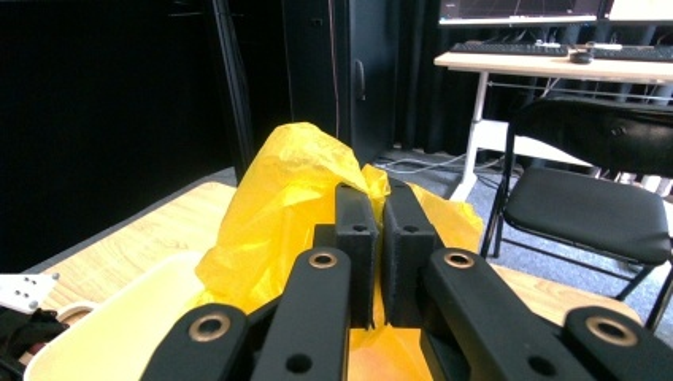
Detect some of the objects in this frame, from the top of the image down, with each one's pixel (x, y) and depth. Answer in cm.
- black keyboard: [472, 48], 145.4 cm
- black keyboard: [656, 53], 120.1 cm
- black metal cabinet: [342, 54], 154.9 cm
- white desk: [483, 134], 174.9 cm
- black folding chair: [626, 223], 87.7 cm

